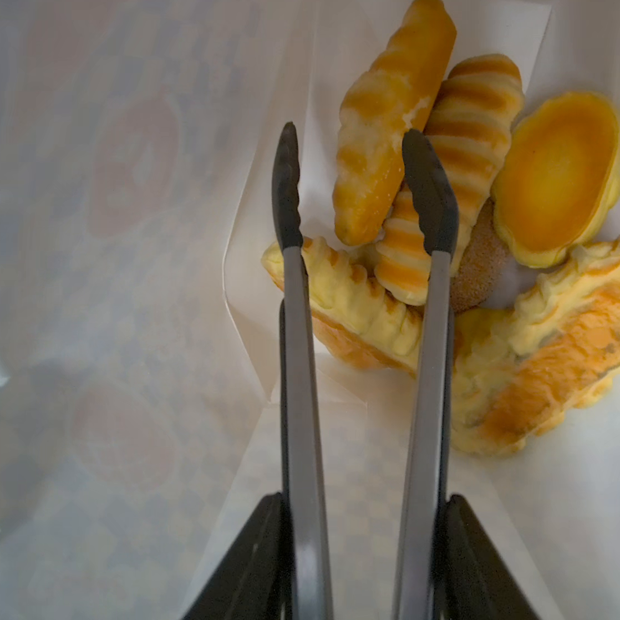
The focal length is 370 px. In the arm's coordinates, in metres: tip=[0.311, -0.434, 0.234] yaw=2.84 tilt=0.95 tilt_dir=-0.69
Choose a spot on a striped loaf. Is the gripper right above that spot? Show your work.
Striped loaf: at (468, 135)
Where the gripper would land: (575, 395)
Gap right in the image ≈ -0.055 m
Gap up in the image ≈ 0.115 m
Image right, in the arm's axes = (cos(yaw), sin(yaw)) = (cos(2.84), sin(2.84)) = (-0.955, 0.297)
Image up, in the arm's axes = (-sin(yaw), cos(yaw)) = (-0.297, -0.955)
Move = gap right * image right + gap up * image up = -0.055 * (-0.955, 0.297) + 0.115 * (-0.297, -0.955) = (0.018, -0.126) m
New position = tip + move = (0.311, -0.434) + (0.018, -0.126) = (0.329, -0.560) m
Length of the move = sqrt(0.018^2 + (-0.126)^2) = 0.127 m
Lined up (within 0.02 m)? 0.127 >= 0.02, so no
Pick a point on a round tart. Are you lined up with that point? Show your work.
Round tart: at (558, 174)
Where the gripper would land: (575, 395)
Gap right in the image ≈ -0.024 m
Gap up in the image ≈ 0.096 m
Image right, in the arm's axes = (cos(yaw), sin(yaw)) = (cos(2.84), sin(2.84)) = (-0.955, 0.297)
Image up, in the arm's axes = (-sin(yaw), cos(yaw)) = (-0.297, -0.955)
Move = gap right * image right + gap up * image up = -0.024 * (-0.955, 0.297) + 0.096 * (-0.297, -0.955) = (-0.006, -0.099) m
New position = tip + move = (0.311, -0.434) + (-0.006, -0.099) = (0.305, -0.533) m
Length of the move = sqrt((-0.006)^2 + (-0.099)^2) = 0.099 m
Lined up (within 0.02 m)? 0.099 >= 0.02, so no
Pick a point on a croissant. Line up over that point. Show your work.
Croissant: at (353, 306)
Where the gripper would land: (575, 395)
Gap right in the image ≈ -0.091 m
Gap up in the image ≈ 0.033 m
Image right, in the arm's axes = (cos(yaw), sin(yaw)) = (cos(2.84), sin(2.84)) = (-0.955, 0.297)
Image up, in the arm's axes = (-sin(yaw), cos(yaw)) = (-0.297, -0.955)
Move = gap right * image right + gap up * image up = -0.091 * (-0.955, 0.297) + 0.033 * (-0.297, -0.955) = (0.077, -0.059) m
New position = tip + move = (0.311, -0.434) + (0.077, -0.059) = (0.388, -0.493) m
Length of the move = sqrt(0.077^2 + (-0.059)^2) = 0.097 m
Lined up to begin with (within 0.02 m)? 0.097 >= 0.02, so no
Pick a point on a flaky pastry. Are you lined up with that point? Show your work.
Flaky pastry: at (572, 341)
Where the gripper would land: (575, 395)
Gap right in the image ≈ -0.002 m
Gap up in the image ≈ 0.023 m
Image right, in the arm's axes = (cos(yaw), sin(yaw)) = (cos(2.84), sin(2.84)) = (-0.955, 0.297)
Image up, in the arm's axes = (-sin(yaw), cos(yaw)) = (-0.297, -0.955)
Move = gap right * image right + gap up * image up = -0.002 * (-0.955, 0.297) + 0.023 * (-0.297, -0.955) = (-0.005, -0.023) m
New position = tip + move = (0.311, -0.434) + (-0.005, -0.023) = (0.306, -0.457) m
Length of the move = sqrt((-0.005)^2 + (-0.023)^2) = 0.024 m
Lined up (within 0.02 m)? 0.024 >= 0.02, so no
